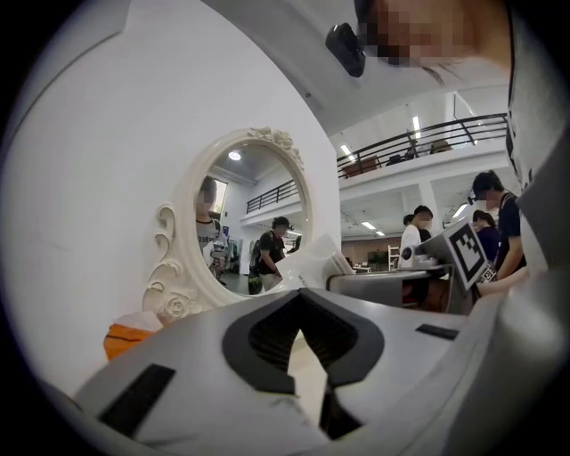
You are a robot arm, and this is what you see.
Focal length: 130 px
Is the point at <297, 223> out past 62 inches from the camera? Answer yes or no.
no
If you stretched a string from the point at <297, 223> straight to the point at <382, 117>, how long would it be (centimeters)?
I get 348.4 centimeters.
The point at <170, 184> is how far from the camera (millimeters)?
The point at <170, 184> sits about 267 millimeters away.
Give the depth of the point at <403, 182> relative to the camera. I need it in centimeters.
Depth: 226.1 centimeters.
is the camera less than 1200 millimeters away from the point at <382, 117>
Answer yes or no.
no
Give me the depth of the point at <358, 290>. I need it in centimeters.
Approximately 11.3 centimeters.
